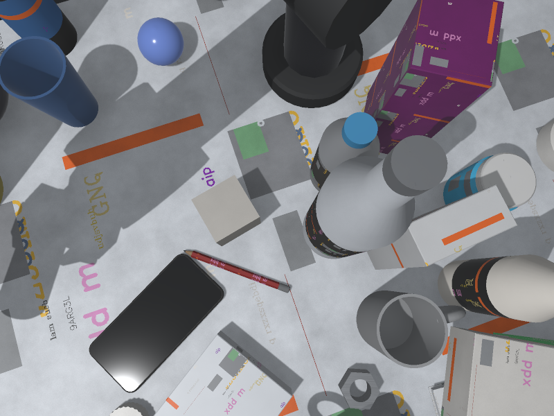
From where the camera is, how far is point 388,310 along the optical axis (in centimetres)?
49.4

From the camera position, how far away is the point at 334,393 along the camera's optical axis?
481mm

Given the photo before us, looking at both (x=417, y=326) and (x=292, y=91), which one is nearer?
(x=417, y=326)

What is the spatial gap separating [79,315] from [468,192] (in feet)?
1.549

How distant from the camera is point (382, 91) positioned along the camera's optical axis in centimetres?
43.2

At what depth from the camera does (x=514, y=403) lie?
1.263ft

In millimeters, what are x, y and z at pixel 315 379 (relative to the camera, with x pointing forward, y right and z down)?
(483, 45, 202)

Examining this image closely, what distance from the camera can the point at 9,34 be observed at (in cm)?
54.9

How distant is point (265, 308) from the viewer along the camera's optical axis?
0.496 metres

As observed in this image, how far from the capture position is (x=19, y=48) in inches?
17.21

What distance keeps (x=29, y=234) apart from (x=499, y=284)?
525mm

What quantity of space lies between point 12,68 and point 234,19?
276 mm

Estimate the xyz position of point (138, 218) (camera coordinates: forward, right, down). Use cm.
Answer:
(51.1, -17.3, 1.3)

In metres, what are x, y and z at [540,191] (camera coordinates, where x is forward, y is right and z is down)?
(0.526, 0.338, -0.022)

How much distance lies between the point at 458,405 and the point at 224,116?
0.420 meters

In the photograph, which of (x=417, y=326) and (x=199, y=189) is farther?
(x=199, y=189)

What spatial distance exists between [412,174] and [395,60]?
0.749 ft

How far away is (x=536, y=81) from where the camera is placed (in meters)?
0.550

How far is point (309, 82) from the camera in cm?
50.7

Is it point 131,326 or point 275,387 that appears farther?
point 131,326

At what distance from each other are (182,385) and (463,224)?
33.3 centimetres
